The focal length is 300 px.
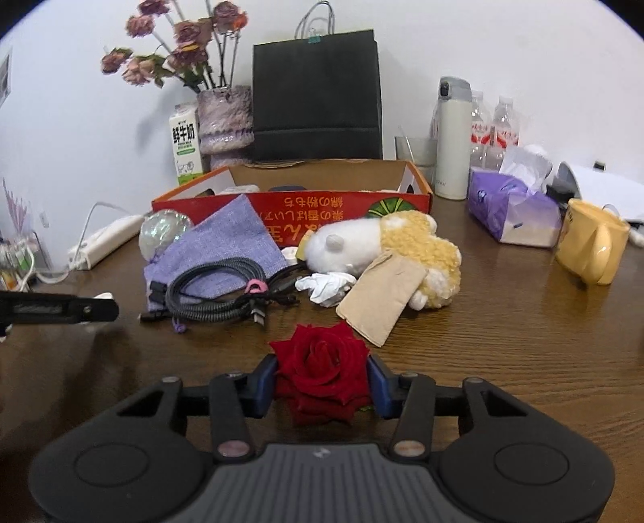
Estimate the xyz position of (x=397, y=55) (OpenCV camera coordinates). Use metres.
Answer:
(0.152, -0.461, 0.440)

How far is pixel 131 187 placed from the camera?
70.4 centimetres

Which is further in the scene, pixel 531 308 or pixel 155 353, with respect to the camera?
pixel 531 308

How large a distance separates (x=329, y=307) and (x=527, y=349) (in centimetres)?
18.4

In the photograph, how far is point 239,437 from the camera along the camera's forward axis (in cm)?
6.0

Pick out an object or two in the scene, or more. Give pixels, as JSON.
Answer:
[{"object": "glass ball", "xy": [162, 233]}, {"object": "tan paper sleeve", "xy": [382, 295]}, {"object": "bundled grey cable", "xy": [226, 290]}, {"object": "plush toy", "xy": [386, 250]}, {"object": "lilac cloth pouch", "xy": [226, 241]}, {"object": "yellow mug", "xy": [592, 245]}]

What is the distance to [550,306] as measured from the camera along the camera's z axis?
0.26 metres

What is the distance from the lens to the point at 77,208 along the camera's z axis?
0.72 meters

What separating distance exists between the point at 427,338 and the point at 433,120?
1.595 ft

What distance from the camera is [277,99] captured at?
1.553 ft

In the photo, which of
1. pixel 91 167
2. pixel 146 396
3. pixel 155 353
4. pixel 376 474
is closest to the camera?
pixel 376 474

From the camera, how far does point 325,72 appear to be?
0.44m

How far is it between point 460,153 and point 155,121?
73.4cm

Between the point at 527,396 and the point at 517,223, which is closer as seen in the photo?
the point at 527,396

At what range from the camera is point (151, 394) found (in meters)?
0.08

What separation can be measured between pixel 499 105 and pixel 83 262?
2.632 feet

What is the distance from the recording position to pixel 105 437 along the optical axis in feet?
0.16

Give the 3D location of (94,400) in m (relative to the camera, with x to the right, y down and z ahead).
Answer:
(-0.179, 0.088, 0.176)
